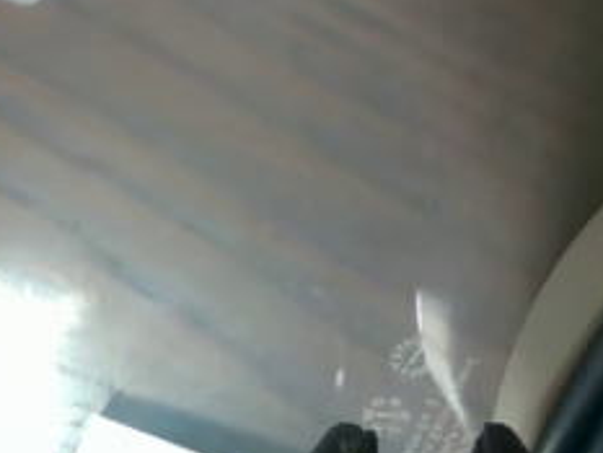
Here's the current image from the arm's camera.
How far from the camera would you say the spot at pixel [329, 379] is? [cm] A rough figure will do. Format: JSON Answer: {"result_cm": 19}
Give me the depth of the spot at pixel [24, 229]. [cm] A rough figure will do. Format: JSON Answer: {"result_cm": 19}
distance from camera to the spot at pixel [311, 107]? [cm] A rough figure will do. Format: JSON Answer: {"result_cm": 17}
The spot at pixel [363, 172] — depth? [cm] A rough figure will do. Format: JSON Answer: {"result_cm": 18}
